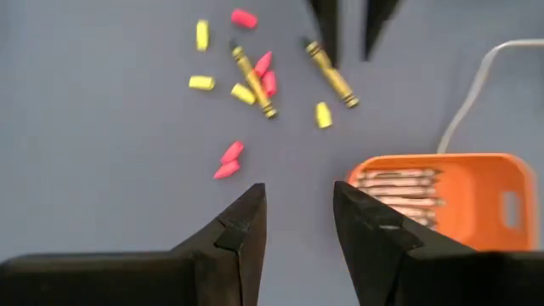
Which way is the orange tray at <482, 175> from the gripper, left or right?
right

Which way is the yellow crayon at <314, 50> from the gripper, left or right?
right

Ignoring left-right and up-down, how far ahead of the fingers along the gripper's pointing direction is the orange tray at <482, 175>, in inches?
5.9 in

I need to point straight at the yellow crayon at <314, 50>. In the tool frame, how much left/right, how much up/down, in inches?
1.3 in to the right / 2.1 in up

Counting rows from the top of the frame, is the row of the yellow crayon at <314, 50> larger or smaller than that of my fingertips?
smaller

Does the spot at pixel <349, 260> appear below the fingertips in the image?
yes

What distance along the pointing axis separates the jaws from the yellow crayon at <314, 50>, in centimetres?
21.2 cm

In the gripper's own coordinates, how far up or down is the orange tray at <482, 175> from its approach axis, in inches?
2.3 in down

